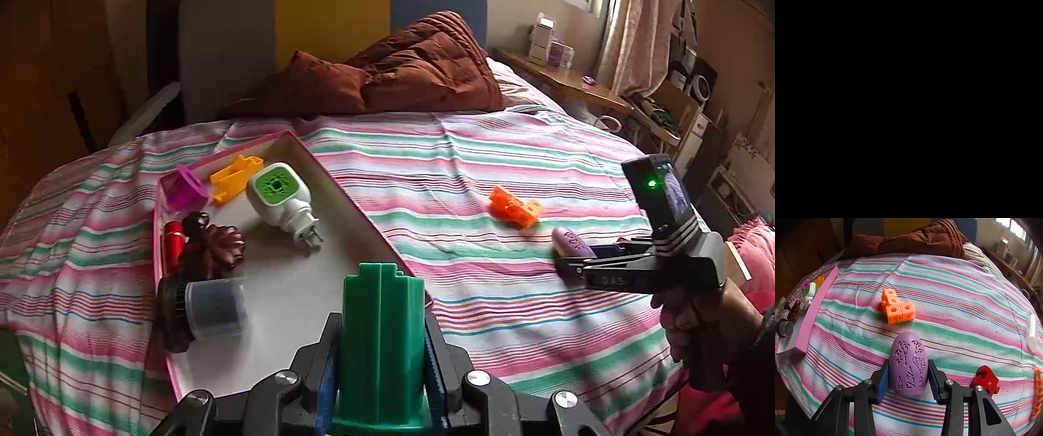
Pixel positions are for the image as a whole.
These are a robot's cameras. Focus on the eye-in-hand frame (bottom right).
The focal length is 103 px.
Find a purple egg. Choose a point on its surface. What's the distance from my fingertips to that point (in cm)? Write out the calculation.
Where the fingertips would meet: pixel (909, 363), depth ≈ 12.9 cm
Purple egg: pixel (908, 365), depth ≈ 9.7 cm
Ahead = object depth - fingertip depth = 9.7 - 12.9 = -3.2 cm
Right of the fingertips ≈ -0.1 cm
Down from the fingertips ≈ -0.7 cm
Distance = sqrt(ahead^2 + right^2 + down^2) = sqrt((-3.2)^2 + (-0.1)^2 + (-0.7)^2) = 3.3 cm
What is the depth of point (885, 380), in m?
0.091
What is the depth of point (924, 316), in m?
0.155
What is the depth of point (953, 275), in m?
0.210
